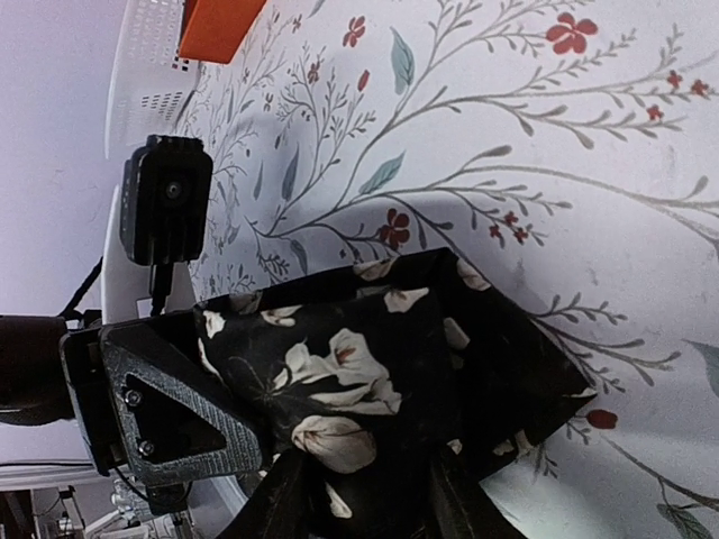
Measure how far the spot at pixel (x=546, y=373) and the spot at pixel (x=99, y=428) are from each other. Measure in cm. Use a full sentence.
The real-world distance between the spot at pixel (x=546, y=373) and the spot at pixel (x=99, y=428) is approximately 17.1 centimeters.

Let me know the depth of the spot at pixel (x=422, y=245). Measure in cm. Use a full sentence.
The distance from the camera to the spot at pixel (x=422, y=245) is 12.7 centimeters.

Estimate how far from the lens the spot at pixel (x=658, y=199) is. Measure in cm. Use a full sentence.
The camera sees the spot at pixel (x=658, y=199) at a depth of 6.7 centimeters.

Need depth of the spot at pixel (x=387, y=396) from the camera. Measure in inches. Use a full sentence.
Relative to the camera, the spot at pixel (x=387, y=396) sits at a depth of 3.3 inches.

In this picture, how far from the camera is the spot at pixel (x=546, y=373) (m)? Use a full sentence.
The spot at pixel (x=546, y=373) has a depth from the camera of 0.087 meters.

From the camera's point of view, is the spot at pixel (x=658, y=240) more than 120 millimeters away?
no

